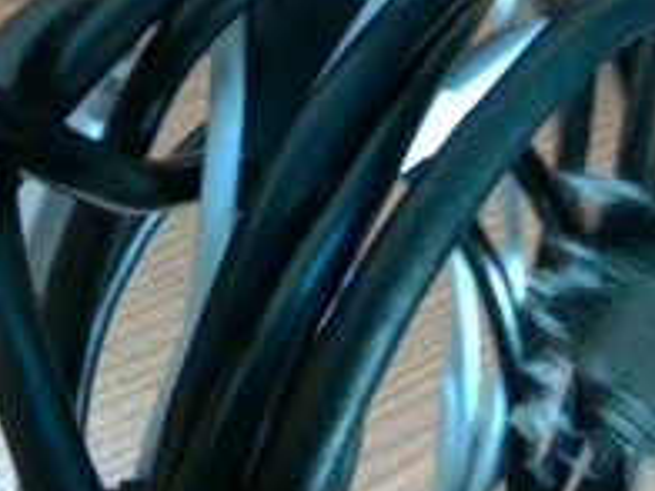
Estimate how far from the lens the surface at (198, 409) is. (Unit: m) Looks like 0.09 m.
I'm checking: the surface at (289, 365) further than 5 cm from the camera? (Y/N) Y.
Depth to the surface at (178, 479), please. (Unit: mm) About 84 mm from the camera.
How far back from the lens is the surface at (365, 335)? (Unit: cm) Estimated at 8 cm.
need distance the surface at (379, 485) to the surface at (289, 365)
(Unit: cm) Looks like 28 cm.
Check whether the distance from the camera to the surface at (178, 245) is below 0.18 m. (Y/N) N.
